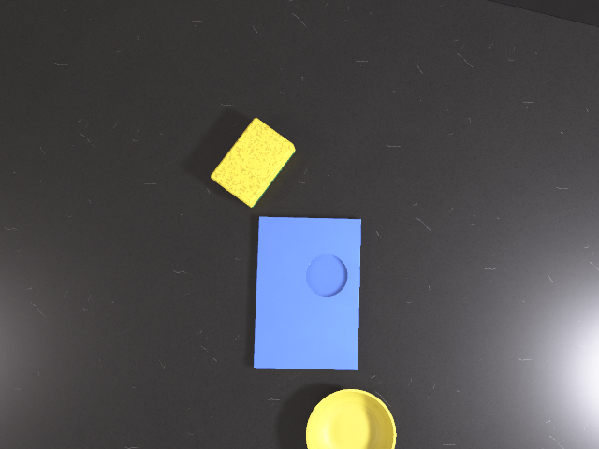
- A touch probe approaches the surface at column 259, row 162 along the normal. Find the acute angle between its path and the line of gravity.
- 0 degrees.
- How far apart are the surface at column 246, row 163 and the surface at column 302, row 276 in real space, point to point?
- 0.161 meters.
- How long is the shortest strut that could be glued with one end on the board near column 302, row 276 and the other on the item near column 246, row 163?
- 0.016 meters.
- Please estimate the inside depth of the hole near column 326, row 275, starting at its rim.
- 0.005 meters.
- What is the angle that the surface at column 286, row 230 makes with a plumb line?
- 90 degrees.
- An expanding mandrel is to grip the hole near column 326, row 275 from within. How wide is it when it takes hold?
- 0.054 meters.
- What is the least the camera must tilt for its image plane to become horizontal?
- 7 degrees.
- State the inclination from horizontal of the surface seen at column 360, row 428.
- 0 degrees.
